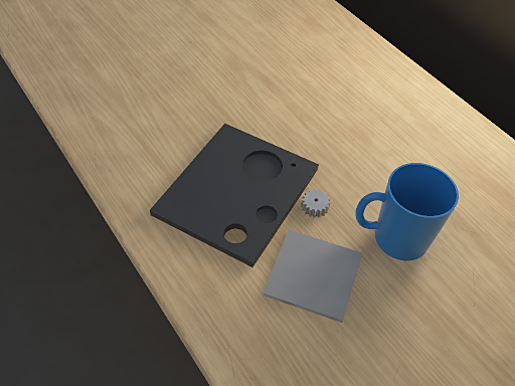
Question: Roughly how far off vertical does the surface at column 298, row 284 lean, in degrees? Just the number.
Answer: 90

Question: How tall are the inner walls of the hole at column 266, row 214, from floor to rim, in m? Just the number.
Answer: 0.006

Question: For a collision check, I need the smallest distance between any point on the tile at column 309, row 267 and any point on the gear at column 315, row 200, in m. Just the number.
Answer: 0.033

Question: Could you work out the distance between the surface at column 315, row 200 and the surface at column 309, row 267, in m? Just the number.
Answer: 0.099

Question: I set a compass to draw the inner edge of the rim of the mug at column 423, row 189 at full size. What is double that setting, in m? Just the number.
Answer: 0.074

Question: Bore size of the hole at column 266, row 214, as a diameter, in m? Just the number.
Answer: 0.027

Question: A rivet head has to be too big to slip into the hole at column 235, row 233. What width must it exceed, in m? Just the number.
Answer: 0.029

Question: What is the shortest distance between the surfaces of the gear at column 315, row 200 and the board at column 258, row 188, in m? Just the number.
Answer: 0.006

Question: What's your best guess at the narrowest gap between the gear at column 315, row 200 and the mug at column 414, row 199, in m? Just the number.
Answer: 0.046

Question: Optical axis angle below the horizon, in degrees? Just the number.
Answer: 52

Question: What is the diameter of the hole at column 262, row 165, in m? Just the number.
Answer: 0.054

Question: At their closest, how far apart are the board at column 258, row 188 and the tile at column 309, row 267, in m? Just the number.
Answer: 0.013

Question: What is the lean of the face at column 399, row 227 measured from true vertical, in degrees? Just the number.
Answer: 3

